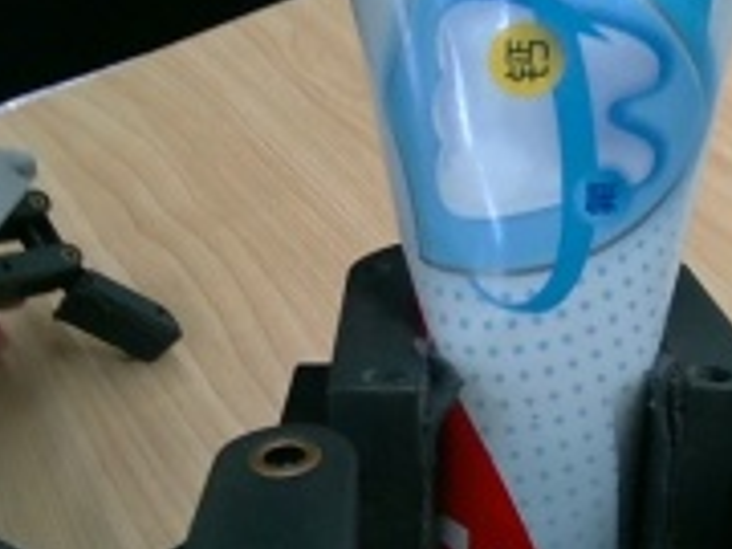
How far off is the point at <79, 538> from whoever took this picture?
~29.0 cm.
How far off is the tube at <546, 185> from whoever took this picture?
~7.1 cm.
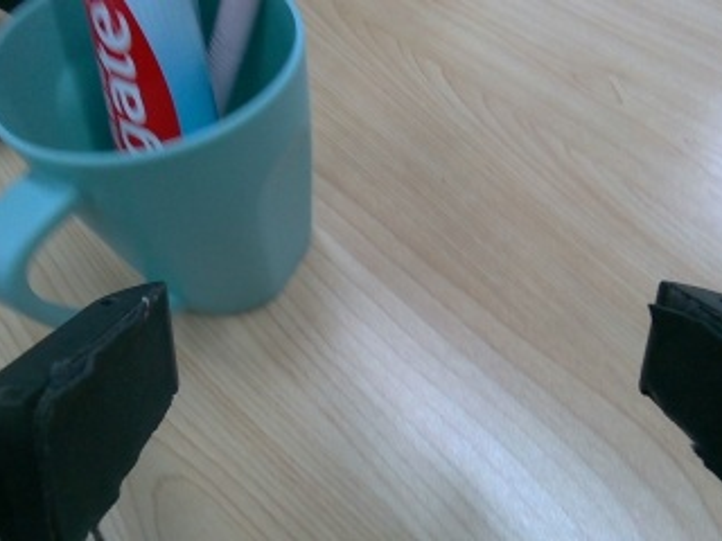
How far off is the point at <80, 61> from whoever took this picture?
~16.0 cm.
How far off is the mug at <168, 170> from whoever took this picture?
~12.4 cm.
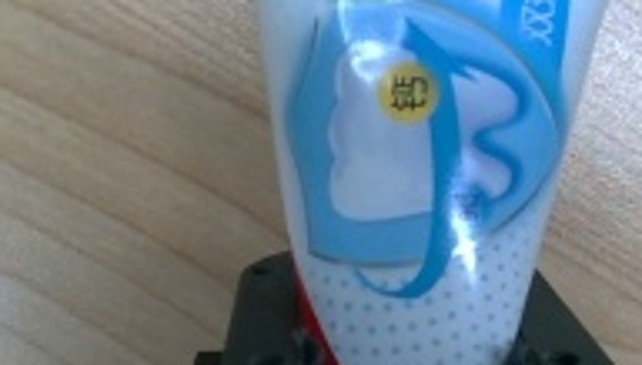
How far off is the toothpaste tube at <433, 118> from whoever took this picture?
~6.9 cm.
How far off is the point at <65, 303> from whoever took this picture?
~11.8 cm.
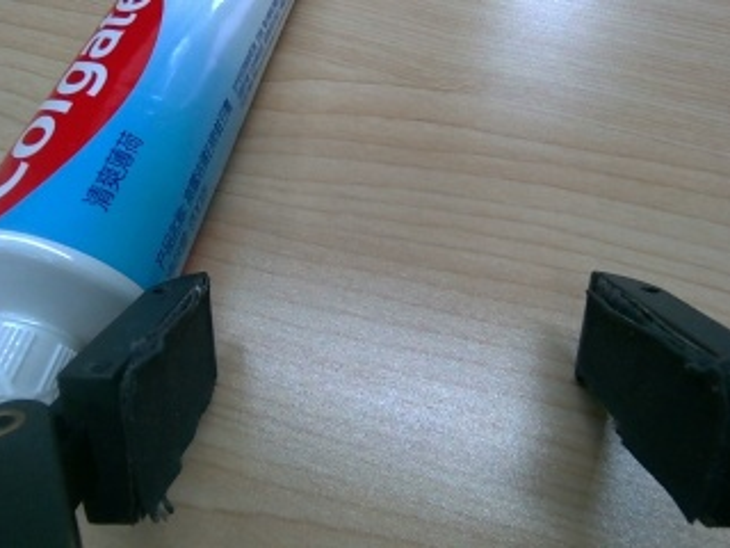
How far off is the toothpaste at <133, 124> from whoever took this picture?
~9.4 cm.
How far off is the point at <443, 167> from whoever took this picture?
~13.3 cm.
